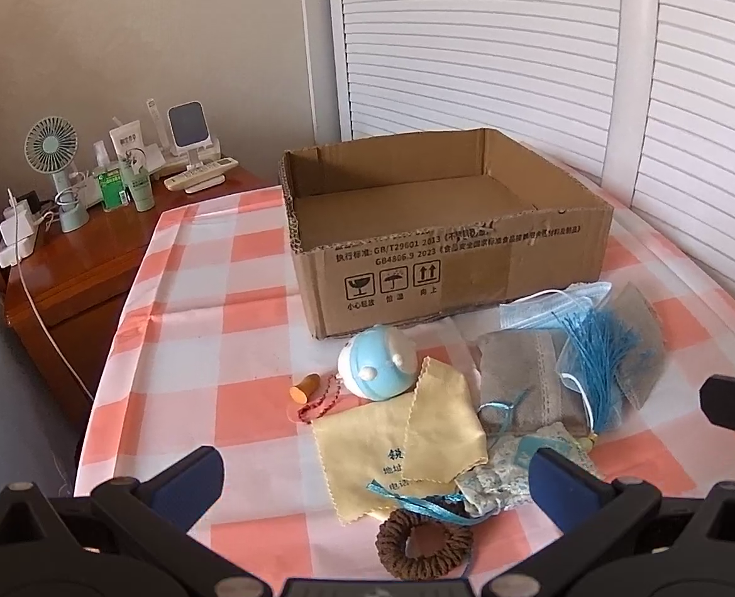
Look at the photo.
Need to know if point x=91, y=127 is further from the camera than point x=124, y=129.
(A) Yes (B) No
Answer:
A
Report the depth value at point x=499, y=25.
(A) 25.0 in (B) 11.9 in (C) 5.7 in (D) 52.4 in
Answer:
A
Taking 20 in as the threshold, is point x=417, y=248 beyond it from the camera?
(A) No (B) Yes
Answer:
A
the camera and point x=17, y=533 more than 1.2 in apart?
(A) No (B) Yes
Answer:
B
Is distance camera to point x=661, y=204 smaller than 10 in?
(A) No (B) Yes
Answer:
A
